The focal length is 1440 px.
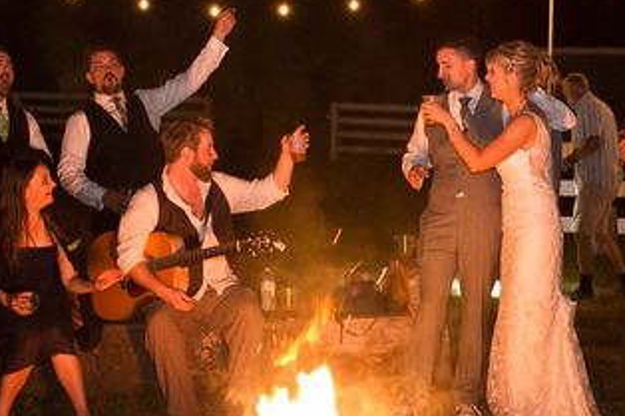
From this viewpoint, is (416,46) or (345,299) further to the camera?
(416,46)

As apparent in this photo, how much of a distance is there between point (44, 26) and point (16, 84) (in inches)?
101

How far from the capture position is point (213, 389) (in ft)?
26.3

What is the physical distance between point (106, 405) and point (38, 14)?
26.1 meters

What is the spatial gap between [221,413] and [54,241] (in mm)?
1323

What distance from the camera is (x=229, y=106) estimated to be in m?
28.9

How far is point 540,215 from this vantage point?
754 centimetres

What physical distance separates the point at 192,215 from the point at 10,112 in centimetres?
132

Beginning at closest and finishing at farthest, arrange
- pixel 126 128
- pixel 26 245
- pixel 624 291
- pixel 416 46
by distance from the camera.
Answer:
1. pixel 26 245
2. pixel 126 128
3. pixel 624 291
4. pixel 416 46

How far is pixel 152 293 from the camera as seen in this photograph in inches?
295

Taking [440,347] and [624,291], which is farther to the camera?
[624,291]

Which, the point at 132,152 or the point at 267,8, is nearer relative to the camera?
the point at 132,152

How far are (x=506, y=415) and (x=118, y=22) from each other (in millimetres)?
23578

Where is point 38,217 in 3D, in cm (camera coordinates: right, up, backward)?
(-136, -5, -728)

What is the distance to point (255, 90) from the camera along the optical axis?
1173 inches

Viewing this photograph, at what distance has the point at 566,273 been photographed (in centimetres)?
1273

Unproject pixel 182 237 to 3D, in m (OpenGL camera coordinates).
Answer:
(-0.67, -0.16, -7.51)

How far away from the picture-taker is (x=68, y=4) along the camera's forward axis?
32790mm

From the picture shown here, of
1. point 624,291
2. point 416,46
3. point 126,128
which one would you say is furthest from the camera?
point 416,46

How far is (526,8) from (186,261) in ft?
73.5

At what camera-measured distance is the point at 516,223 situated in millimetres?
7578

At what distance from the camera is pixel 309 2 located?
30.2 meters

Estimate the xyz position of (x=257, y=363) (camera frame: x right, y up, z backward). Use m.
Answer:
(-0.29, -0.82, -7.58)
